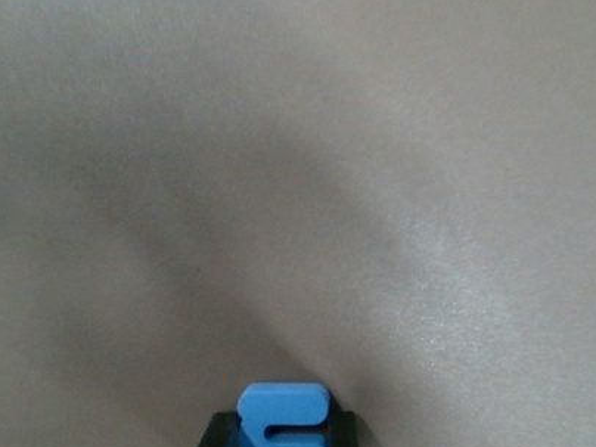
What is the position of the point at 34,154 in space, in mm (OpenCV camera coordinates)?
(-70, -18, 155)

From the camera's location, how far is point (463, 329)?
155mm

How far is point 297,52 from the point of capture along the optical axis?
0.504 ft

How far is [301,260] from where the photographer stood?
6.09 inches

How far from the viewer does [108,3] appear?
15.4 cm

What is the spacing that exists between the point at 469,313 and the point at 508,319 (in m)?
0.011

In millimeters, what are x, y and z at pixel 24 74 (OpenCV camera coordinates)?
(-72, -39, 154)

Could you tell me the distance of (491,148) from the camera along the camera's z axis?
154 mm

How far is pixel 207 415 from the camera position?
0.156 m

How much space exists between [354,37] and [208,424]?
11.3 centimetres

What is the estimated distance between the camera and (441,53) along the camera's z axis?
0.153 m

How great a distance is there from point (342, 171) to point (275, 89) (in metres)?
0.029

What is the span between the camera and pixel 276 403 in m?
0.148

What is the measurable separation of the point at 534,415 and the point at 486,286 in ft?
0.128

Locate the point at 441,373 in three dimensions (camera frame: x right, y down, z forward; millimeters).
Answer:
(40, 42, 155)

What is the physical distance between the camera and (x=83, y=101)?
0.154 metres

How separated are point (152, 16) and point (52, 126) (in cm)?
3.9
